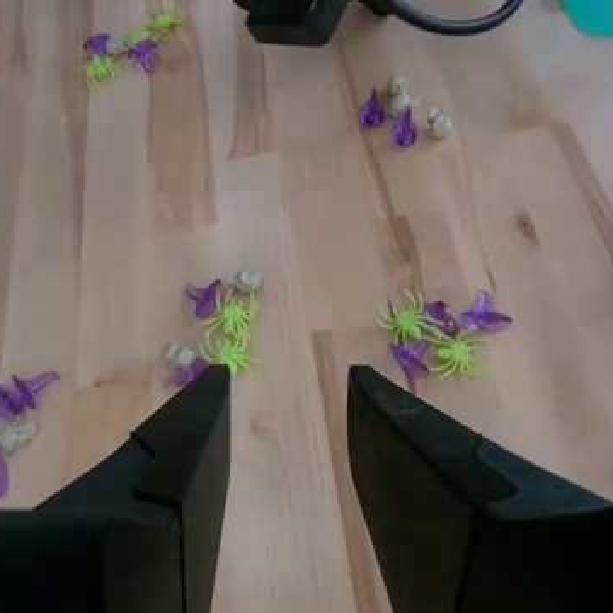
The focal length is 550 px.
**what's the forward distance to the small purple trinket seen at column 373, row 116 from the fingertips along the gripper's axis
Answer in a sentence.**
Ignoring sideways offset, the small purple trinket seen at column 373, row 116 is ahead of the fingertips along the gripper's pointing direction by 28.0 centimeters.

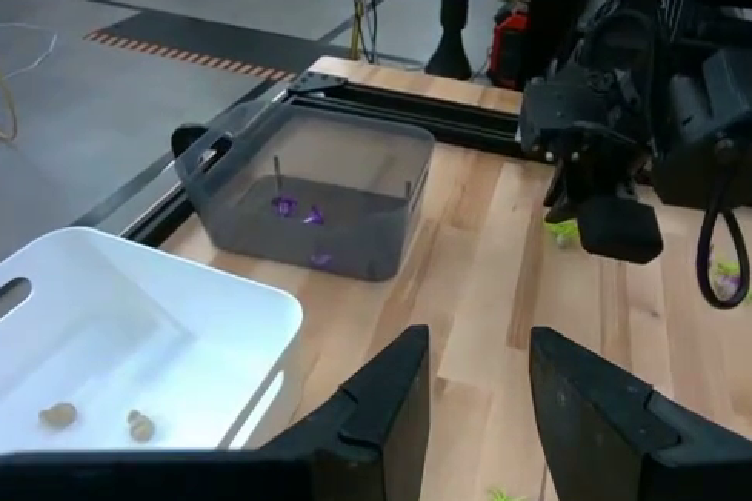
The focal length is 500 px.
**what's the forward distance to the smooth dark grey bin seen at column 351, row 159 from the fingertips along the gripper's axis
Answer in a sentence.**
Ignoring sideways offset, the smooth dark grey bin seen at column 351, row 159 is ahead of the fingertips along the gripper's pointing direction by 42.2 centimeters.

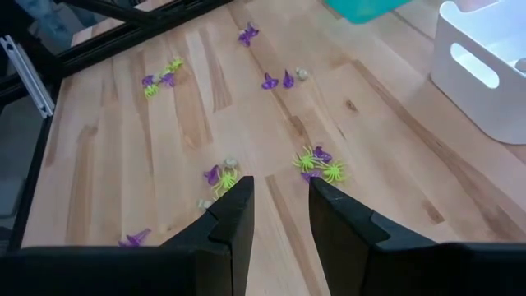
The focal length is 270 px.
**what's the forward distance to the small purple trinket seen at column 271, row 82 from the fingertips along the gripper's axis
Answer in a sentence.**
Ignoring sideways offset, the small purple trinket seen at column 271, row 82 is ahead of the fingertips along the gripper's pointing direction by 28.8 centimeters.

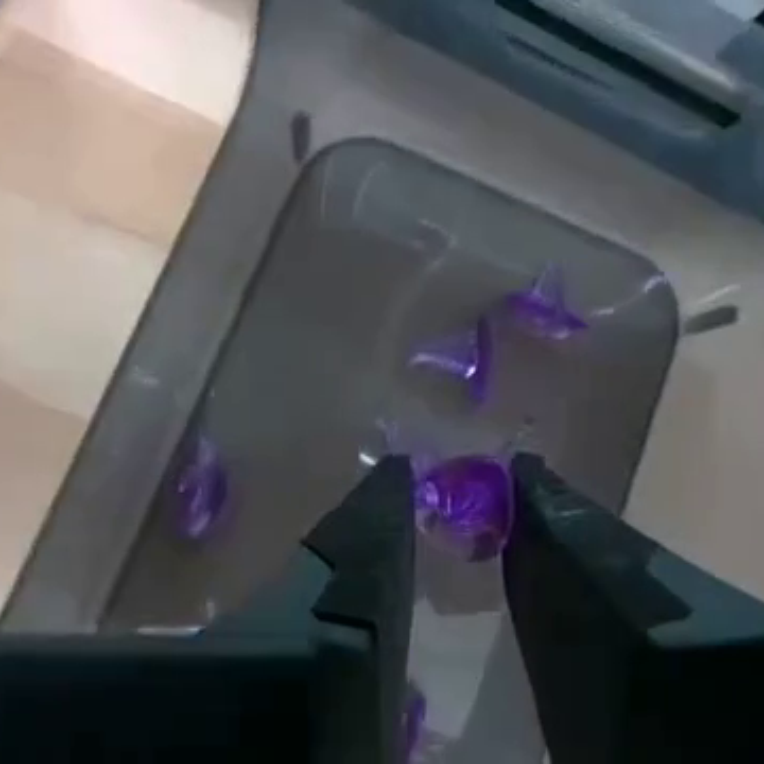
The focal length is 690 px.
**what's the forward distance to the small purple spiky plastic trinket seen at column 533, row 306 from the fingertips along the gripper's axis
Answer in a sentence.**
Ignoring sideways offset, the small purple spiky plastic trinket seen at column 533, row 306 is ahead of the fingertips along the gripper's pointing direction by 9.2 centimeters.

